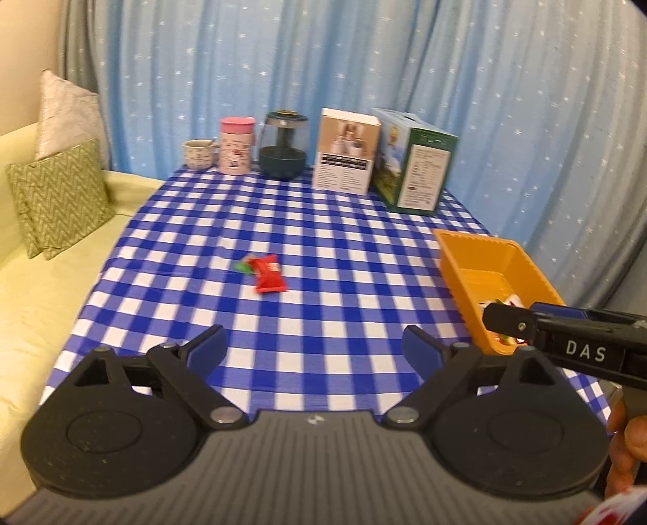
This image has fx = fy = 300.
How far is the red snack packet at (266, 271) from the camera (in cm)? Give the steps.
Actual size ≈ 5.2 cm
Edges: (262, 257), (272, 291)
Size in pixels = √((272 - 262)² + (291 - 257)²) = 35 px
Distance = focal length × actual size / size in pixels = 300 × 5.2 / 35 = 44.6 cm
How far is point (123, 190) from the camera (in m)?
1.052
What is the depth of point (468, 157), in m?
0.876
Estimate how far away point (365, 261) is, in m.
0.503
